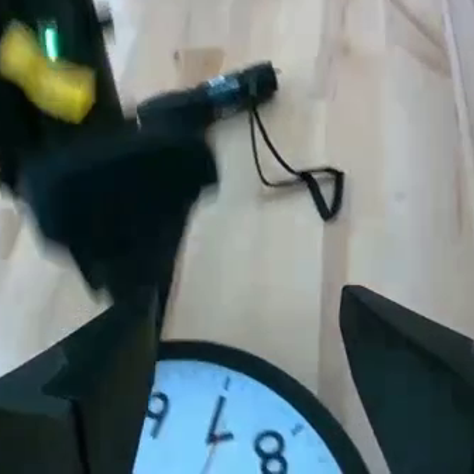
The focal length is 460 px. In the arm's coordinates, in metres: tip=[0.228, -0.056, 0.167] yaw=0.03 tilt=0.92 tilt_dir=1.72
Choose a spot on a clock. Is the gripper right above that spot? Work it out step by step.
Clock: at (237, 419)
Going straight down, the gripper lands at: (276, 415)
Error right in the picture ≈ -0.020 m
Error up in the picture ≈ -0.001 m
Picture right, in the arm's axes = (cos(yaw), sin(yaw)) = (cos(0.03), sin(0.03)) = (1.000, 0.030)
Picture up, in the arm's axes = (-sin(yaw), cos(yaw)) = (-0.030, 1.000)
Move = error right * picture right + error up * picture up = -0.020 * (1.000, 0.030) + (-0.001) * (-0.030, 1.000) = (-0.020, -0.002) m
Target = tip + move = (0.228, -0.056) + (-0.020, -0.002) = (0.208, -0.058) m
Distance to move = sqrt((-0.020)^2 + (-0.002)^2) = 0.02010 m
Lined up (within 0.02 m)? 0.02010 >= 0.02, so no
